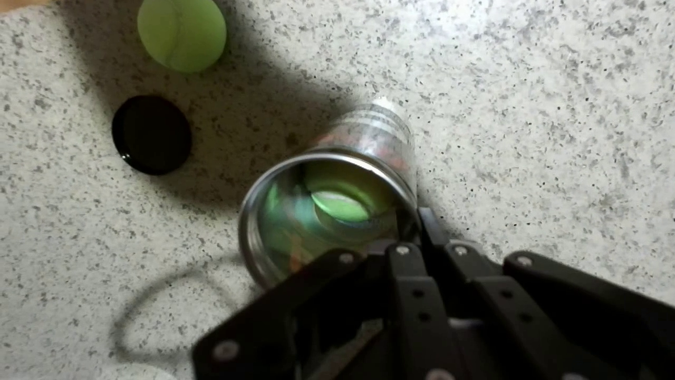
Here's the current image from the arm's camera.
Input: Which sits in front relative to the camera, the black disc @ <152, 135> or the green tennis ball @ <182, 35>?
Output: The green tennis ball
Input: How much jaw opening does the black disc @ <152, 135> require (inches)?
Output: 3.1 inches
